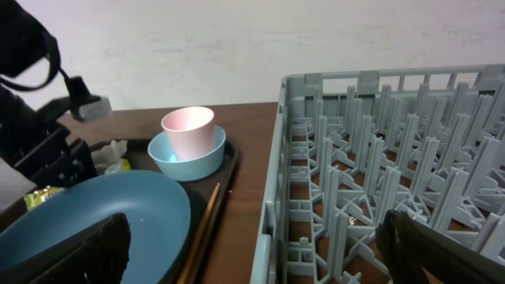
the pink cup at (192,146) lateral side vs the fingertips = left
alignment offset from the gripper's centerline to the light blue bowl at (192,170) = 83 mm to the left; 116 mm down
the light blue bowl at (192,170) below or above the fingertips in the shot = above
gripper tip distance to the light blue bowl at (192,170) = 278 mm
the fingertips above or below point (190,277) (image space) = above
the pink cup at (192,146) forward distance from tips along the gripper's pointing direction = 247 mm
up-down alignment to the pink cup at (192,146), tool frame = 83 mm down
